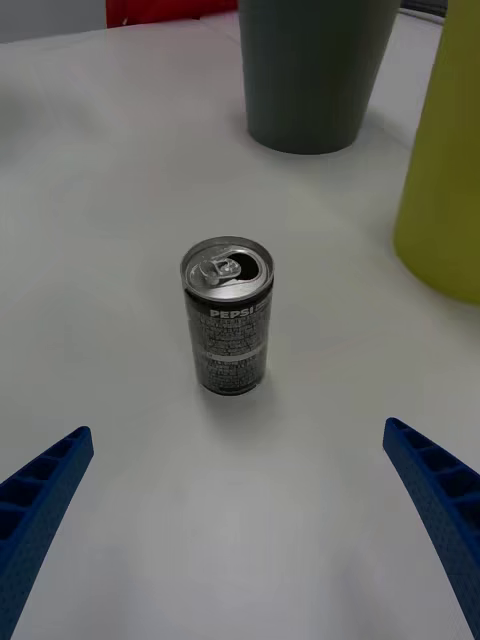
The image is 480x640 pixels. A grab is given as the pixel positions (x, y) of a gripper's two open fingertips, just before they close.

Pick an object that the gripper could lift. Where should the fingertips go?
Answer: [[164, 300], [286, 304]]

